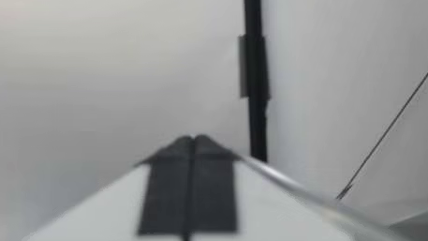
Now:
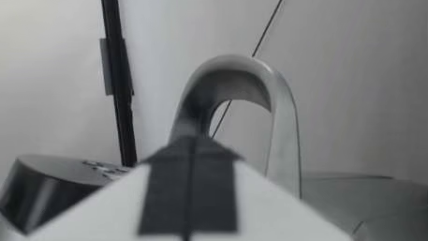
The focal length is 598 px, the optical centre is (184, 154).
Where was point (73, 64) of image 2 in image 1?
[206, 62]
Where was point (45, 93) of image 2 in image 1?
[174, 92]
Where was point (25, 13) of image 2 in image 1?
[160, 6]
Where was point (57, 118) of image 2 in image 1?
[185, 120]
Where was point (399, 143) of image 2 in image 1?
out of view
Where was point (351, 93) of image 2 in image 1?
out of view
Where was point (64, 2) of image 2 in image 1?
out of view
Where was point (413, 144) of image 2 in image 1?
out of view
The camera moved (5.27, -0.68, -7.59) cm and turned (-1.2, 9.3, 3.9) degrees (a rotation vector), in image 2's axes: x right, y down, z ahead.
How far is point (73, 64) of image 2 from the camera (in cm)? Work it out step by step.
Same point in image 1: (206, 62)
Lens distortion: small
With the camera's turn undone = (206, 62) rotated by (1.2, -9.3, -3.9) degrees = (102, 50)
Parallax in x = 102 − 73 = 29 px
Pixels from centre = 102 − 184 = -82 px
Depth = (focal length × move right − pixels from centre × move ahead) / parallax = (598 × 5.27 − (-82) × (-7.59)) / 29 = (3151.46 − 622.38) / 29 = 2529.08 / 29 = 87.2 cm
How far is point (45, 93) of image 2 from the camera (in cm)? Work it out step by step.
Same point in image 1: (174, 92)
Lens distortion: small
With the camera's turn undone = (174, 92) rotated by (1.2, -9.3, -3.9) degrees = (71, 82)
Parallax in x = 71 − 45 = 26 px
Pixels from centre = 71 − 184 = -113 px
Depth = (focal length × move right − pixels from centre × move ahead) / parallax = (598 × 5.27 − (-113) × (-7.59)) / 26 = (3151.46 − 857.67) / 26 = 2293.79 / 26 = 88.2 cm
